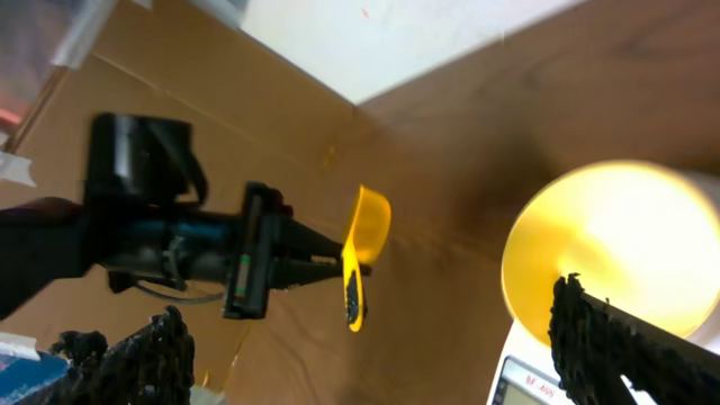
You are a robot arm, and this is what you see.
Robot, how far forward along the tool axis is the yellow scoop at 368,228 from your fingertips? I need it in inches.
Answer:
The yellow scoop at 368,228 is 6.8 inches ahead.
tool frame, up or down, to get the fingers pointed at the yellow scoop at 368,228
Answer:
Go down.
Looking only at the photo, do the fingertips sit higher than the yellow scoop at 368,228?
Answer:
No.
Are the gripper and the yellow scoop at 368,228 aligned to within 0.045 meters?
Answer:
no
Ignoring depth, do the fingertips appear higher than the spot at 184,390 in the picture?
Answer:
Yes.
